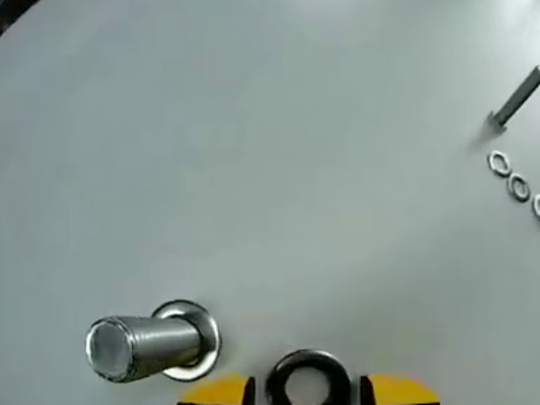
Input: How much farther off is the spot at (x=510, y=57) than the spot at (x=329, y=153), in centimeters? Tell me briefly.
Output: 3.5 cm farther.
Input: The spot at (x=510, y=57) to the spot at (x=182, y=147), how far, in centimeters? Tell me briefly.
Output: 31.5 cm
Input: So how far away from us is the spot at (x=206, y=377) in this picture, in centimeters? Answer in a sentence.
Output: Its depth is about 12.0 cm.
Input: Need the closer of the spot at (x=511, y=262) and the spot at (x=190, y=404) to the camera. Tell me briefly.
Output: Looks like the spot at (x=190, y=404).
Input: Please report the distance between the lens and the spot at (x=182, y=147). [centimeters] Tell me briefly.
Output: Looks like 17.6 cm.
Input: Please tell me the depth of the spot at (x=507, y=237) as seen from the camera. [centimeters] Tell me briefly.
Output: Depth: 13.3 cm.
